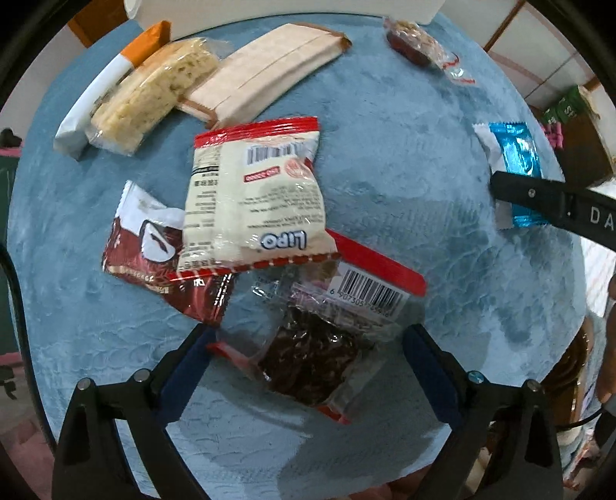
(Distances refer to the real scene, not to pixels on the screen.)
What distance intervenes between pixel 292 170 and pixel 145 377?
0.382ft

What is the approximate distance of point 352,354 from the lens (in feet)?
0.396

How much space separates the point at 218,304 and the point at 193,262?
0.097ft

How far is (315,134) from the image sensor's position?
0.128 m

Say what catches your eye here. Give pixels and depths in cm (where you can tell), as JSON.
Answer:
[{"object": "tan wafer pack", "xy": [266, 69], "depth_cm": 12.8}, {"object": "white-and-orange stick packet", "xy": [112, 85]}, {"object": "dark brown cake", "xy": [308, 365], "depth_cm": 11.7}, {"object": "dark red wrapper", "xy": [154, 262], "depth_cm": 12.1}]

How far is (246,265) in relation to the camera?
0.111m

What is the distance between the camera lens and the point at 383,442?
0.410 ft

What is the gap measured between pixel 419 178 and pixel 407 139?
3.1 cm

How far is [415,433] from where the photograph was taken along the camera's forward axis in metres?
0.126

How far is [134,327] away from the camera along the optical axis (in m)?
0.128

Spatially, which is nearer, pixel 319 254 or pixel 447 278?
pixel 319 254

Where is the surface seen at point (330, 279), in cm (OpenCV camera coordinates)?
(1.3, 1.0, 12.5)

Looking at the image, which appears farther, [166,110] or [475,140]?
[475,140]

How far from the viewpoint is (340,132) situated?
13.9 cm

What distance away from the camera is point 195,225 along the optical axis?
112mm

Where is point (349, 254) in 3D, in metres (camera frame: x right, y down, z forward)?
(0.023, -0.003, 0.126)

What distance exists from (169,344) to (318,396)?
0.323 feet
